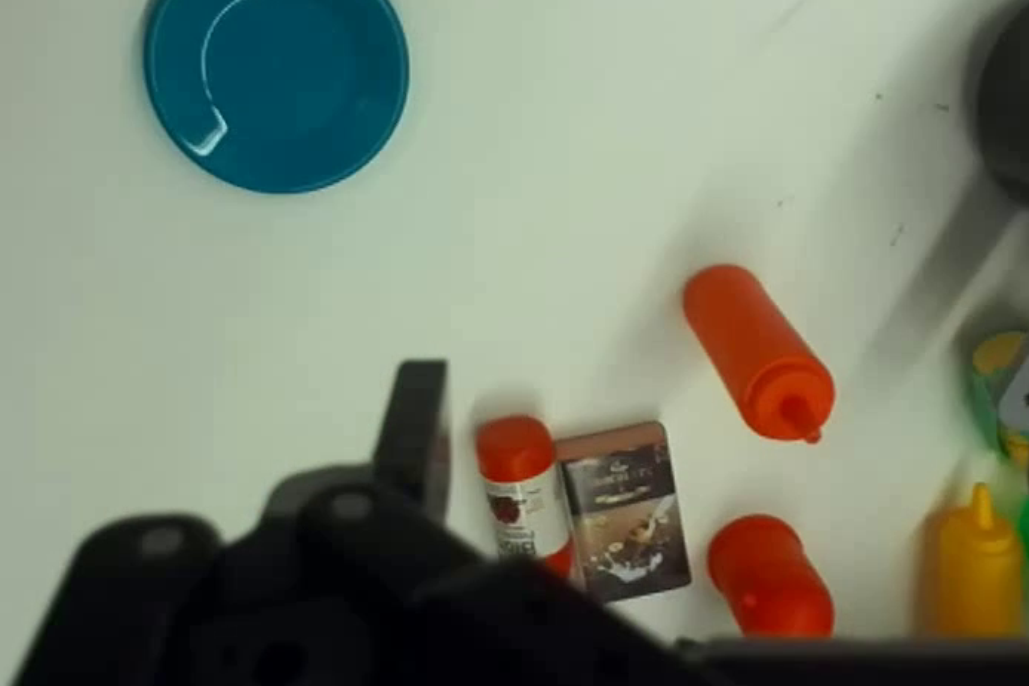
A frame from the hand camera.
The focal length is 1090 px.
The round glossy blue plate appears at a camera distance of 41.4 centimetres.
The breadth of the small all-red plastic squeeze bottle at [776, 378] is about 3.2 centimetres.
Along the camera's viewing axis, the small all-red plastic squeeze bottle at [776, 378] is 38.0 centimetres out.
